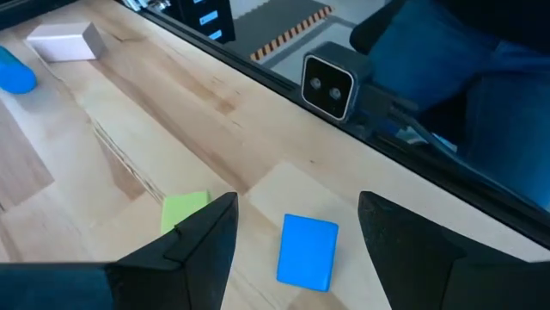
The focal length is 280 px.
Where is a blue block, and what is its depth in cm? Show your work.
Position in the image: (307, 252)
Opposite edges: (301, 287), (312, 218)
Apparent span = √((312 - 301)² + (287 - 218)²) = 70 px
Real span ≈ 3.8 cm
Distance from the camera = focal length × real span / apparent span = 280 × 3.8 / 70 = 15.2 cm
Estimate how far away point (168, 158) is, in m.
0.220
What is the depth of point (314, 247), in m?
0.149
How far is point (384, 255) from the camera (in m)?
0.087
